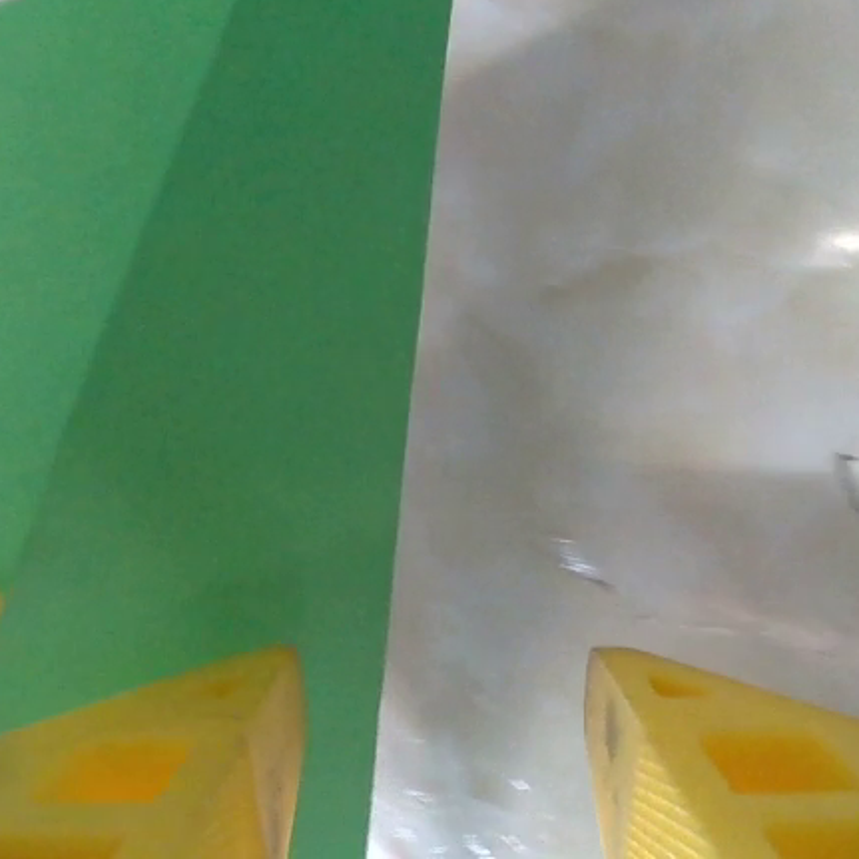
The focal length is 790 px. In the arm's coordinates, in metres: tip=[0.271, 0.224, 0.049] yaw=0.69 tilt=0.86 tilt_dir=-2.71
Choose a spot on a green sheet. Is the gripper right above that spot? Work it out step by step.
Green sheet: at (168, 301)
Where the gripper would land: (650, 571)
Offset right in the image ≈ -0.017 m
Offset up in the image ≈ 0.047 m
Image right, in the arm's axes = (cos(yaw), sin(yaw)) = (cos(0.69), sin(0.69)) = (0.771, 0.637)
Image up, in the arm's axes = (-sin(yaw), cos(yaw)) = (-0.637, 0.771)
Move = offset right × image right + offset up × image up = -0.017 × (0.771, 0.637) + 0.047 × (-0.637, 0.771) = (-0.043, 0.025) m
Target = tip + move = (0.271, 0.224) + (-0.043, 0.025) = (0.228, 0.249) m
Length of the move = √((-0.043)² + 0.025²) = 0.050 m
Lined up (within 0.02 m)? 0.050 ≥ 0.02, so no
